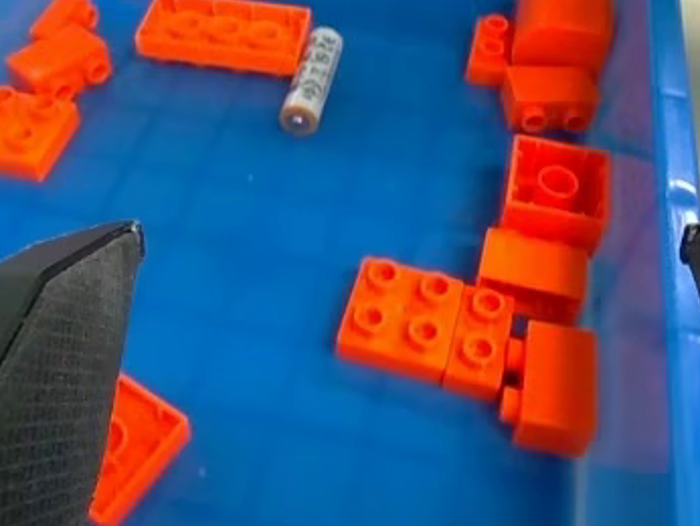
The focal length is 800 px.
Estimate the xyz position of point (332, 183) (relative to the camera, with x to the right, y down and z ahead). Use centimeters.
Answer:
(-0.6, -2.6, 25.8)

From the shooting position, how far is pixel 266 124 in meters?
0.27

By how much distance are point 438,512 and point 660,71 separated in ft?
0.44

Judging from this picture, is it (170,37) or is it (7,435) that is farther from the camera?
(170,37)

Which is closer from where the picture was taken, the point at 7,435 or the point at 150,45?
the point at 7,435

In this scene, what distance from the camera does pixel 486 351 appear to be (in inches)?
8.35

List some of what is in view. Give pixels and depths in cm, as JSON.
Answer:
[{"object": "battery", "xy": [312, 79], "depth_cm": 26.9}]

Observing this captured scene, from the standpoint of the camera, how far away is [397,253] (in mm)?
241

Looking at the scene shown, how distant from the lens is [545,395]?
201mm

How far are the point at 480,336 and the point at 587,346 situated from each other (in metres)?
0.03

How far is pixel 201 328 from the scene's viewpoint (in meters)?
0.22

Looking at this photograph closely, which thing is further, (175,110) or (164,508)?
(175,110)

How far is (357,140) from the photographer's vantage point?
270 millimetres

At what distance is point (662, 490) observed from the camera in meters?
0.15

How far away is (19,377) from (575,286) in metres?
0.18

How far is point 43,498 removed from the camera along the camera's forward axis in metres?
0.07

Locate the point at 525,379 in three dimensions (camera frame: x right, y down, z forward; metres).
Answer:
(0.044, 0.029, 0.204)

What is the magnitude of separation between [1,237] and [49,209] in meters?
0.02
